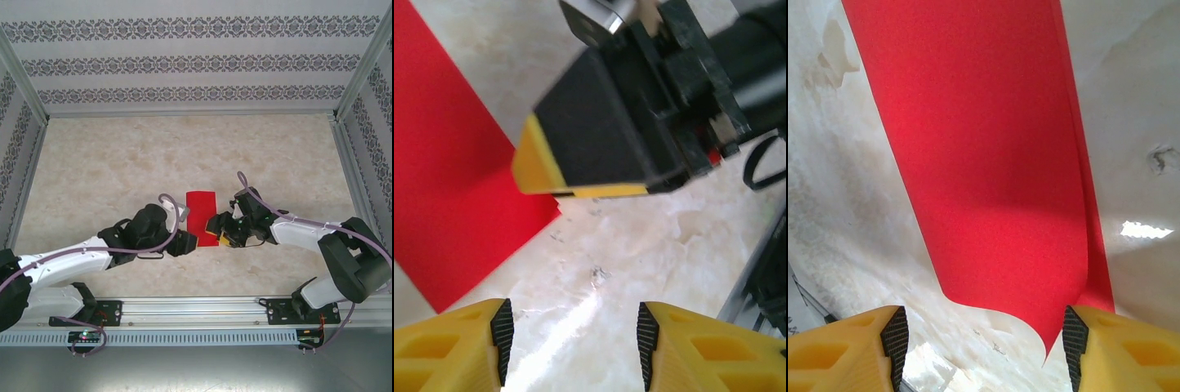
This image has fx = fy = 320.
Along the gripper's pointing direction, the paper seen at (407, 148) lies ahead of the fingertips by 10.7 cm.
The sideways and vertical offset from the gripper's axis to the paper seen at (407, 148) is 9.7 cm to the left and 1.8 cm up.
